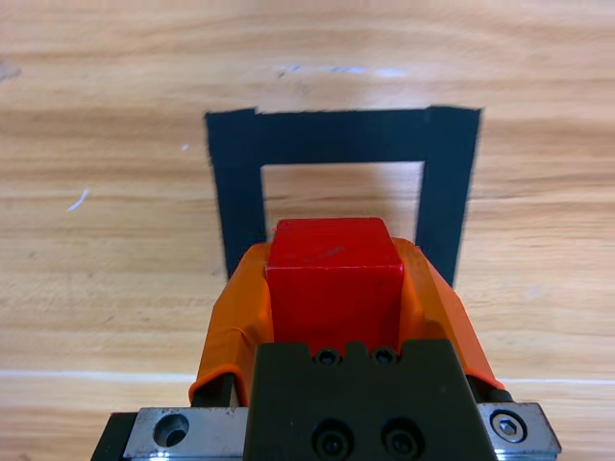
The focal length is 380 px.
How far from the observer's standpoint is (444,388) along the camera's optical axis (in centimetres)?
7.1

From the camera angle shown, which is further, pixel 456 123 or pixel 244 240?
pixel 244 240

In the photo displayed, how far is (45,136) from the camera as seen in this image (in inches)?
5.82

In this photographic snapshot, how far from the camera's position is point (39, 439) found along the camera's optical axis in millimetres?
222

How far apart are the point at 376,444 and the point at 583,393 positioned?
18.9 centimetres

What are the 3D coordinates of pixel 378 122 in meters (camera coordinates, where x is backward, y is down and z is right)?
(-0.140, -0.041, 0.027)

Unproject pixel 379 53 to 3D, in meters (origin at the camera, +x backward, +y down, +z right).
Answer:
(-0.131, -0.063, 0.025)

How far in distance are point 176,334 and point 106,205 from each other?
0.231ft

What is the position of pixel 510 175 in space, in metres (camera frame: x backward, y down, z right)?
(-0.146, -0.023, 0.080)

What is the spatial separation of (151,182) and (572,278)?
184mm

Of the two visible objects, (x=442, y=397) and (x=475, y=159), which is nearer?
(x=442, y=397)

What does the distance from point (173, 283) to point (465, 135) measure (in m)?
0.139

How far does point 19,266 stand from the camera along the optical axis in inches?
6.81

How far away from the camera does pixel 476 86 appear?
0.134 m

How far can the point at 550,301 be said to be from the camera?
0.169 m

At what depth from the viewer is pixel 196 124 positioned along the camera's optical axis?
14.3 cm

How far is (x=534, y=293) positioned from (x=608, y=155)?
6.4cm

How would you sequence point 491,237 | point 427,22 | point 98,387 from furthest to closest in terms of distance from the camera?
point 98,387
point 491,237
point 427,22

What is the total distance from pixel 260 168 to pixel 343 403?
102mm

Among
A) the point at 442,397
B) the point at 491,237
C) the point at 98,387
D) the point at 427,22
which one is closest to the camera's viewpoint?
the point at 442,397

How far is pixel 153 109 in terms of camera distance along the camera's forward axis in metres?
0.142

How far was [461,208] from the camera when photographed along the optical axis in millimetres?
153

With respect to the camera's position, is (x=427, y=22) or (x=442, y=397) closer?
(x=442, y=397)
